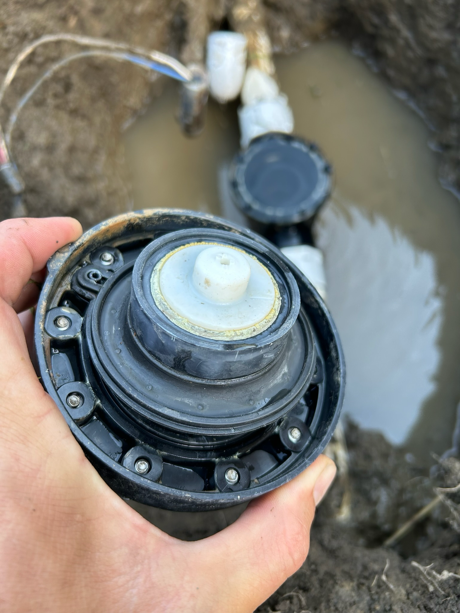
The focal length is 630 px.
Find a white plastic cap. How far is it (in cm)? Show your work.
Pixel: (215, 291)
Opposite edges: (152, 274), (279, 307)
Span in pixels = sqrt((279 - 152)^2 + (307 - 274)^2) = 131 px
Real span ≈ 6.0 cm
Depth = focal length * real span / span in pixels = 630 * 6.0 / 131 = 28.9 cm
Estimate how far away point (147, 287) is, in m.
0.29
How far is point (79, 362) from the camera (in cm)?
31.0
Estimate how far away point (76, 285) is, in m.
0.32
